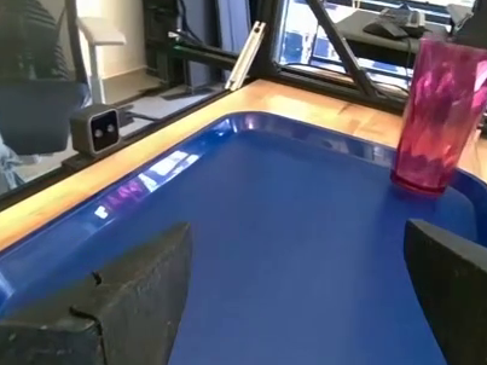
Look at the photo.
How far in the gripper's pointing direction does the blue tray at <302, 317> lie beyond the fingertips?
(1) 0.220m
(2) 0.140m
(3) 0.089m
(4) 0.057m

2

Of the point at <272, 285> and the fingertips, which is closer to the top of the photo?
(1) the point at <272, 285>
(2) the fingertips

2

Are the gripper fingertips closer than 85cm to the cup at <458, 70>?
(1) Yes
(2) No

1

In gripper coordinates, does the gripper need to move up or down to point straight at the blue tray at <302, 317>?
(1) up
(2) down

2

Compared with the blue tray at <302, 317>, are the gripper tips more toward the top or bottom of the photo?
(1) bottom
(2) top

2

